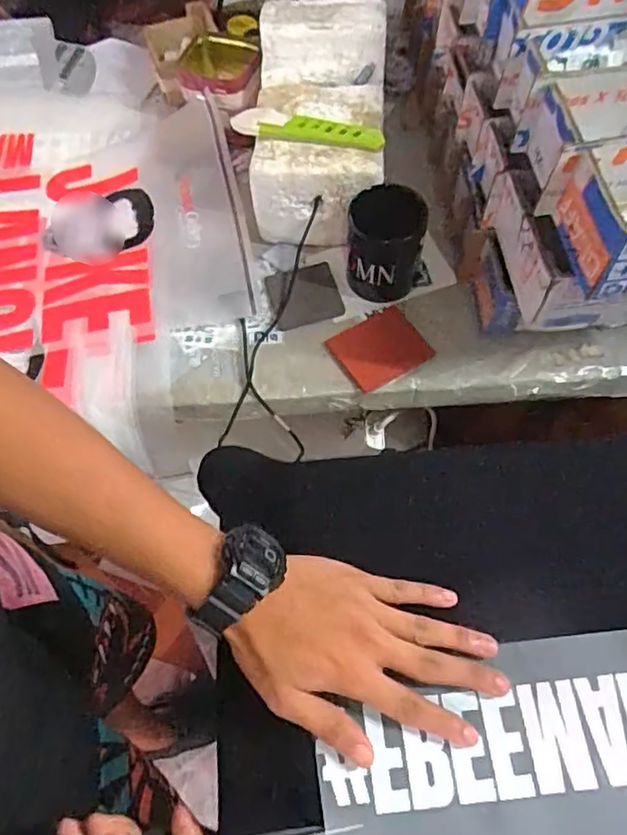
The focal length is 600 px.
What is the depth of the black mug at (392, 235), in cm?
63.3
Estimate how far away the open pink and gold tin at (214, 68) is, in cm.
75.3
